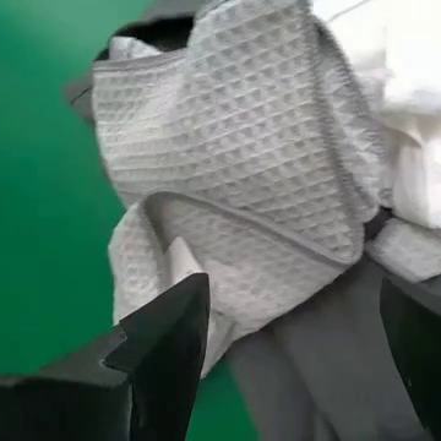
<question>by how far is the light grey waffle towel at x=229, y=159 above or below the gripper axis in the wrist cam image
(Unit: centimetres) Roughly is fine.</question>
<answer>In the eye-in-hand camera, the up/down gap between the gripper's aim and the light grey waffle towel at x=229, y=159 is 2cm up.</answer>
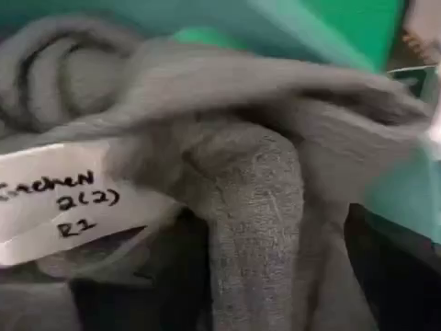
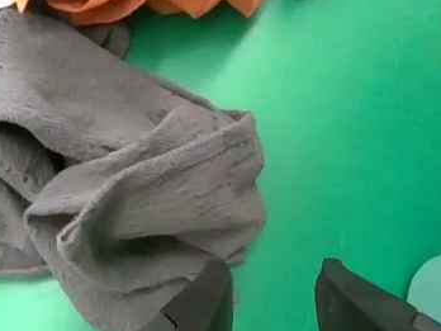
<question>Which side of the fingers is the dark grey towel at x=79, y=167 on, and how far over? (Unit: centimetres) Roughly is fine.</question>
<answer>The lateral shift required before the jaws line up with the dark grey towel at x=79, y=167 is 10cm left.</answer>
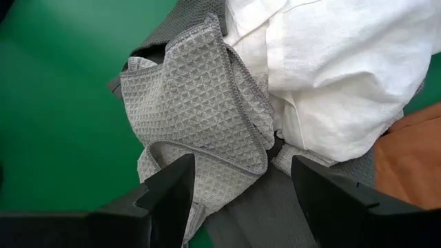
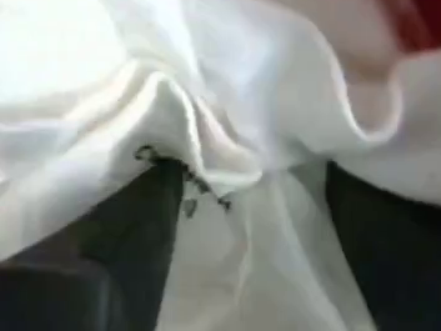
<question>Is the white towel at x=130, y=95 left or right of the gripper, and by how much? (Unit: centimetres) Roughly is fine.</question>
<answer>The lateral shift required before the jaws line up with the white towel at x=130, y=95 is 3cm left.</answer>
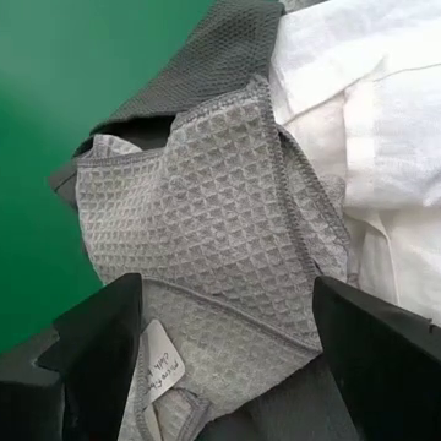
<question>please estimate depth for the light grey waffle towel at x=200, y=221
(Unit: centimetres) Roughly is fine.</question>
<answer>Relative to the camera, the light grey waffle towel at x=200, y=221 sits at a depth of 19cm.</answer>
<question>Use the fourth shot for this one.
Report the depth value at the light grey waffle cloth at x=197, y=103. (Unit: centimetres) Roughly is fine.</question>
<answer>From where the picture was taken, the light grey waffle cloth at x=197, y=103 is about 18cm away.</answer>
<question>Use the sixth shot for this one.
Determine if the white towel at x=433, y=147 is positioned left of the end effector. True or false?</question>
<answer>false</answer>
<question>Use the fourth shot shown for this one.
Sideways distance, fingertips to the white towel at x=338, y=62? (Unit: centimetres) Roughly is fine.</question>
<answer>The horizontal offset in the image from the tool tip to the white towel at x=338, y=62 is 7cm right.</answer>
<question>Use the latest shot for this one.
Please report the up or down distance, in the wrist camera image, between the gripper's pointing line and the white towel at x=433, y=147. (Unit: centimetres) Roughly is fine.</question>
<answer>Relative to where the jaws point in the wrist view, the white towel at x=433, y=147 is 3cm up.</answer>
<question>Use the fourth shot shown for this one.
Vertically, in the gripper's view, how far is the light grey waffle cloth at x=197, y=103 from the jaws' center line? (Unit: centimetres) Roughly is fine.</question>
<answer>To line the gripper up with the light grey waffle cloth at x=197, y=103 in its own frame, it must move 1cm up.</answer>
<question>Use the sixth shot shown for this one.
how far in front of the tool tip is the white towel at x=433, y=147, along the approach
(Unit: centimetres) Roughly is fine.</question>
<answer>The axial distance from the jaws to the white towel at x=433, y=147 is 7cm.</answer>
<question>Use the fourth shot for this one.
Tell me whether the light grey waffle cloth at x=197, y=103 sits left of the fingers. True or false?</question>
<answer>true</answer>
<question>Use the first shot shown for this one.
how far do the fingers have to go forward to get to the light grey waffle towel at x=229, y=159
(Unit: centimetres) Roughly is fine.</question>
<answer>The remaining forward travel before the fingers are even with the light grey waffle towel at x=229, y=159 is 8cm.</answer>
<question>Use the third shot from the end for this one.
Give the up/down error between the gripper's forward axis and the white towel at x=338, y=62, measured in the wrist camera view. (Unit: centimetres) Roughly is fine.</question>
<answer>Aligning the fingers with the white towel at x=338, y=62, as seen in the wrist camera, takes a vertical move of 4cm up.</answer>
